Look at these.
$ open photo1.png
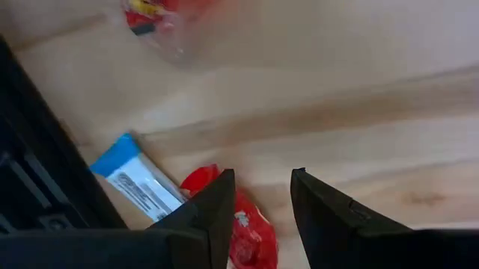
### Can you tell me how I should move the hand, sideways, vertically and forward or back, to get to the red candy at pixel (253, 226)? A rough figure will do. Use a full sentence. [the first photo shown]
Expressed in the hand's own frame, the displacement to the red candy at pixel (253, 226) is 0 centimetres left, 4 centimetres down and 1 centimetre forward.

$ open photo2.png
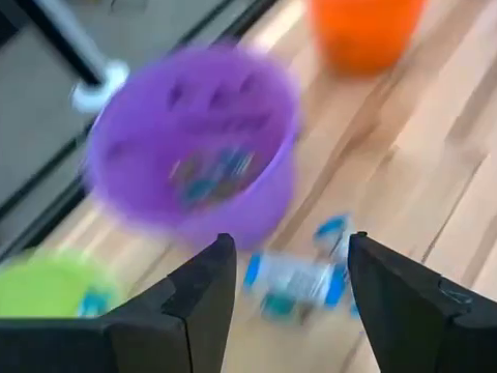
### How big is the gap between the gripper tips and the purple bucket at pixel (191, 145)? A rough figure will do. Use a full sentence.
The distance from the fingertips to the purple bucket at pixel (191, 145) is 30 centimetres.

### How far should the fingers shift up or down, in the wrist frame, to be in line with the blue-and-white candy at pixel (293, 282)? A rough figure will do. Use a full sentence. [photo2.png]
The gripper-frame vertical offset from the gripper line to the blue-and-white candy at pixel (293, 282) comes out to 14 centimetres down.

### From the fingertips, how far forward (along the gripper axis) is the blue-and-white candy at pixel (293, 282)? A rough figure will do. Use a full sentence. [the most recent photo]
The blue-and-white candy at pixel (293, 282) lies ahead of the gripper tips, along the gripper axis, by 17 centimetres.

